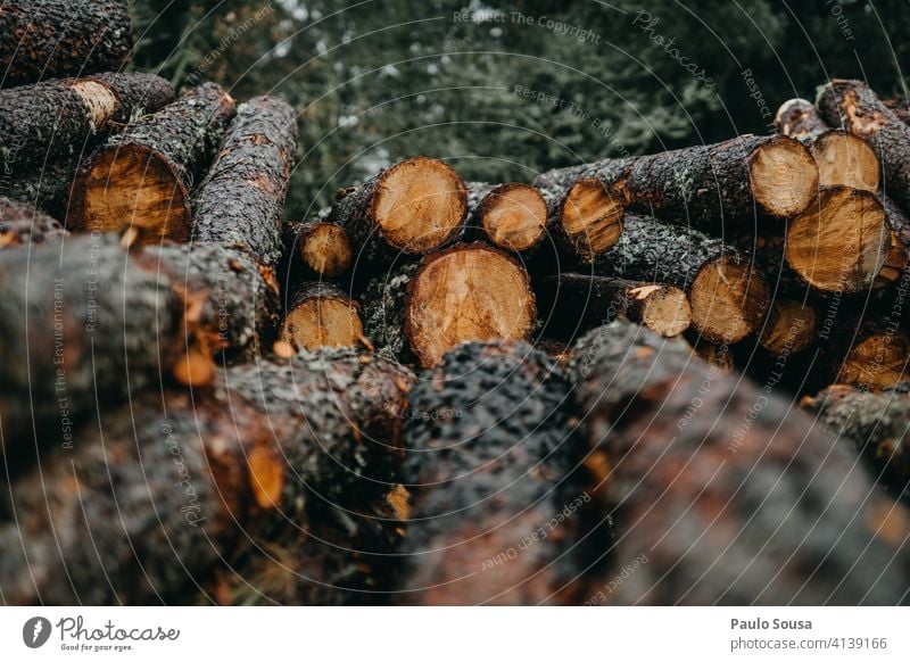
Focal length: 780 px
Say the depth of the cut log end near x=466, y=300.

The cut log end near x=466, y=300 sits about 1.68 meters away.

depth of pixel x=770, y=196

It's about 1.69 meters away.

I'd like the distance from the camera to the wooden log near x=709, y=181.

The wooden log near x=709, y=181 sits about 1.80 meters away.

